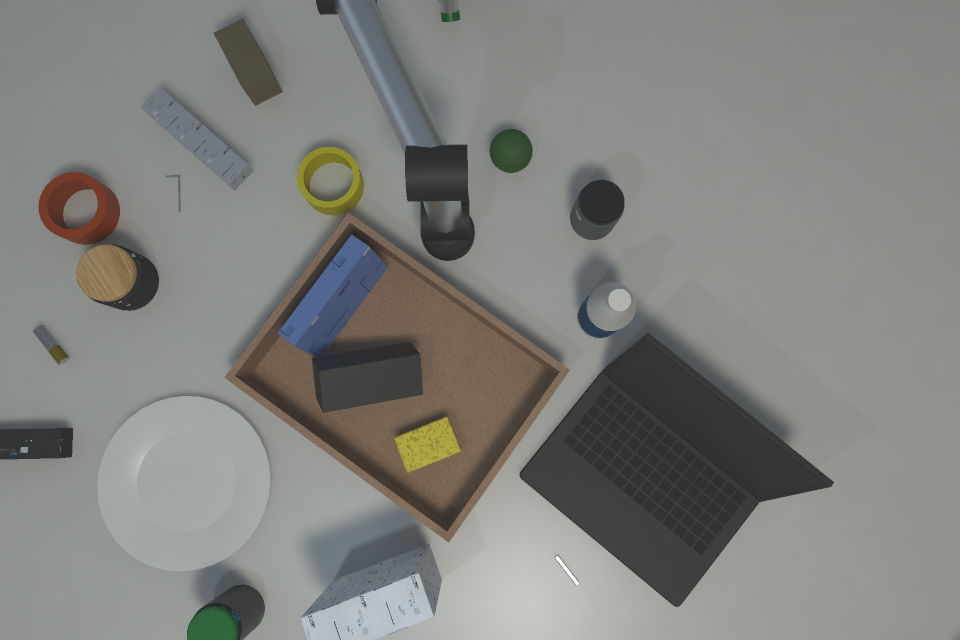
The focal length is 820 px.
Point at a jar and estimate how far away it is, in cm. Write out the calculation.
Position in the image: (117, 277)
Edges: (108, 305), (127, 249)
Apparent size = sqrt((127 - 108)**2 + (305 - 249)**2) = 59 px
Physical size ~ 8.5 cm
Distance = focal length * physical size / apparent size = 820 * 8.5 / 59 = 118.1 cm
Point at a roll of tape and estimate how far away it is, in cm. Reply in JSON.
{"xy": [61, 195], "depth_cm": 126.1}
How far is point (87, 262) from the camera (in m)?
1.176
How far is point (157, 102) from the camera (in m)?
1.264
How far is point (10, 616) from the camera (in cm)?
120.8
